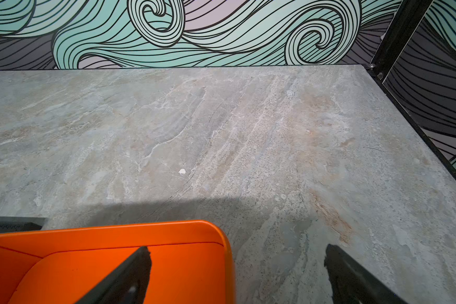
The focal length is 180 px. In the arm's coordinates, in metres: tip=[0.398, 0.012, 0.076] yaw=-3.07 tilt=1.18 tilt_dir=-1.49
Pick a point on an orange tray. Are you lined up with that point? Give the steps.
Orange tray: pixel (40, 269)
Going straight down, the gripper lands at: (236, 278)
Offset right in the image ≈ -0.169 m
Offset up in the image ≈ 0.007 m
Image right, in the arm's axes = (cos(yaw), sin(yaw)) = (cos(-3.07), sin(-3.07)) = (-0.997, -0.072)
Image up, in the arm's axes = (-sin(yaw), cos(yaw)) = (0.072, -0.997)
Move = offset right · image right + offset up · image up = -0.169 · (-0.997, -0.072) + 0.007 · (0.072, -0.997) = (0.169, 0.005) m
New position = tip + move = (0.398, 0.012) + (0.169, 0.005) = (0.567, 0.017) m
Distance to move = √(0.169² + 0.005²) = 0.169 m
Lined up (within 0.02 m)? 0.169 ≥ 0.02, so no
